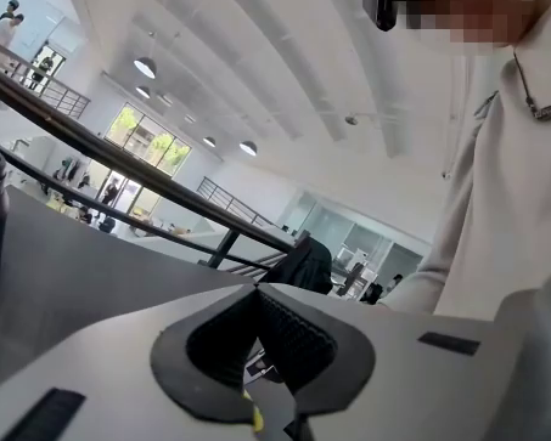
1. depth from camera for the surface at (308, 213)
~473.1 centimetres
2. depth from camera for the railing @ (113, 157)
~44.2 centimetres
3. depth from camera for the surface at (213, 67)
~286.0 centimetres
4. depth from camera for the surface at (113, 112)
~337.3 centimetres
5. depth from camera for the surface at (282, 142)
~458.5 centimetres
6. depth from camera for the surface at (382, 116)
~220.8 centimetres
